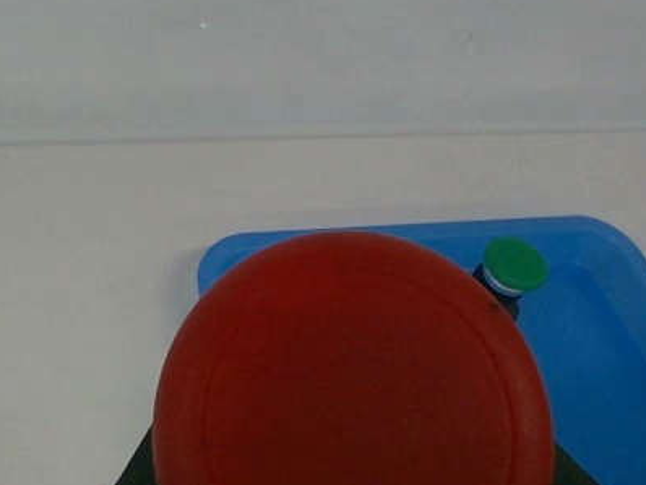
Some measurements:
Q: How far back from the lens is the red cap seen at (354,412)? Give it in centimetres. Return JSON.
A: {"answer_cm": 6.5}
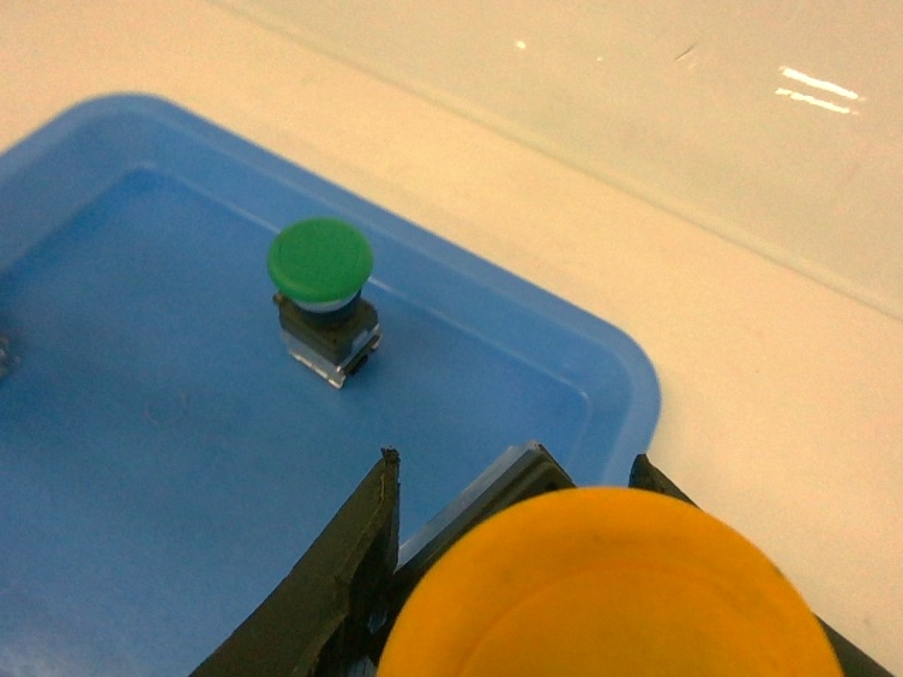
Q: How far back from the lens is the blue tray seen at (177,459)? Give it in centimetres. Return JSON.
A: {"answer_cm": 23.7}
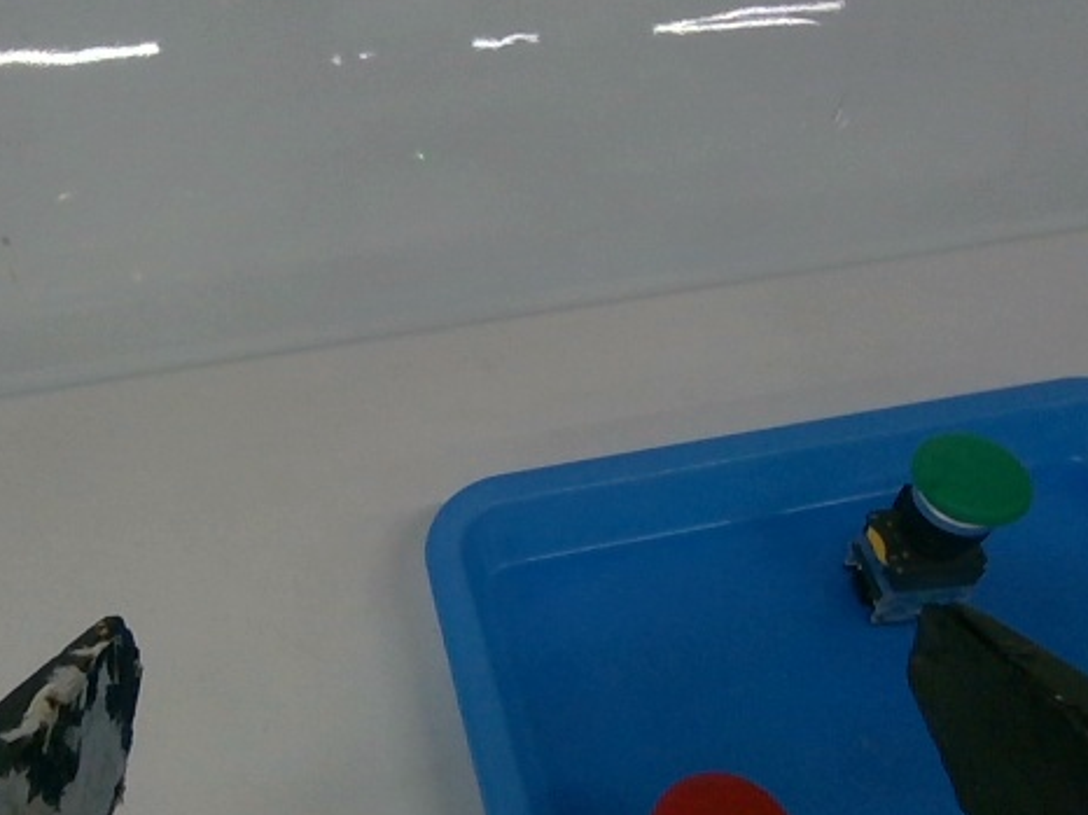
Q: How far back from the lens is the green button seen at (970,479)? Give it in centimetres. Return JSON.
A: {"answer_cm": 31.5}
